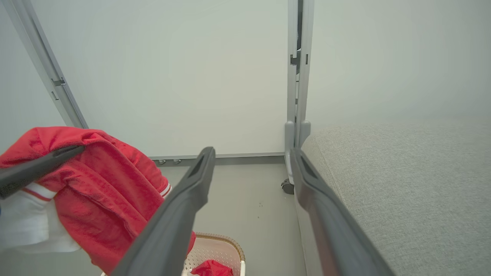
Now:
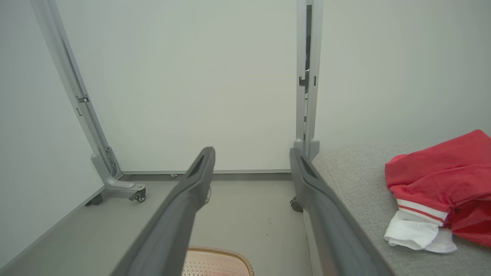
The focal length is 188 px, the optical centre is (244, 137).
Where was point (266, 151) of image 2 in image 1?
[257, 134]
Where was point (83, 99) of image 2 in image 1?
[59, 82]
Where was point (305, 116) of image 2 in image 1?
[296, 99]
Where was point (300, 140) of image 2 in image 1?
[291, 122]
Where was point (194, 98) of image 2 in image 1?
[180, 79]
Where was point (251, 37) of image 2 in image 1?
[239, 11]
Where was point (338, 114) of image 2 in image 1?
[330, 95]
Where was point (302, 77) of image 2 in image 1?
[293, 55]
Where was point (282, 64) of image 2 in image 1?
[272, 42]
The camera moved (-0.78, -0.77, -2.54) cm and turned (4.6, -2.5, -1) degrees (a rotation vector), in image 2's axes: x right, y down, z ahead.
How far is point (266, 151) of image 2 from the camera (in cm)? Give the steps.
Same point in image 1: (257, 134)
Lens distortion: small
Corrected for the turn = (257, 134) rotated by (-4.6, 2.5, 1) degrees = (265, 149)
Disparity in y = 149 - 151 = -2 px, too small to triangulate
Depth by eye ≈ 86.5 cm
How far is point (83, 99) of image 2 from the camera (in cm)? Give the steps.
Same point in image 1: (59, 82)
Lens distortion: too large to triangulate
Depth by eye ≈ 83.6 cm
